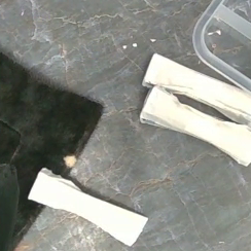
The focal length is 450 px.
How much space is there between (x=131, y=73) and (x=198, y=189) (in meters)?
0.096

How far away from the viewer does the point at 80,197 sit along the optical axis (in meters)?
0.310

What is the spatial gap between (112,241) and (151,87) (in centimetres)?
11.3

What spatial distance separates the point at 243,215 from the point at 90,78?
0.480 ft

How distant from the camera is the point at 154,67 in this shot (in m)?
0.311

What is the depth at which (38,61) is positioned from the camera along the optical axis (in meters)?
0.325

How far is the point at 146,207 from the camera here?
0.319 m

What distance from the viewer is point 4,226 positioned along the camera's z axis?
0.138 metres

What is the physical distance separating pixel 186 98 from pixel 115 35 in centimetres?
6.8

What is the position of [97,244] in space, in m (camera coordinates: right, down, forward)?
(-0.020, 0.085, 0.321)

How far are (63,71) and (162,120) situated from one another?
8.0cm

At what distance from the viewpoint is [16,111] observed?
316 millimetres

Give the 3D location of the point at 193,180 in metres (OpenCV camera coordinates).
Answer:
(0.049, 0.039, 0.316)

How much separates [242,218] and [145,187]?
7.2cm

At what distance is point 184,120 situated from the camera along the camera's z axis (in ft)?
1.000

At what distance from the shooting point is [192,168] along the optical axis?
1.038 ft

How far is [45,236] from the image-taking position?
0.324 meters

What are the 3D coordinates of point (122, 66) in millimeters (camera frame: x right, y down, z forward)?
(-2, -43, 321)
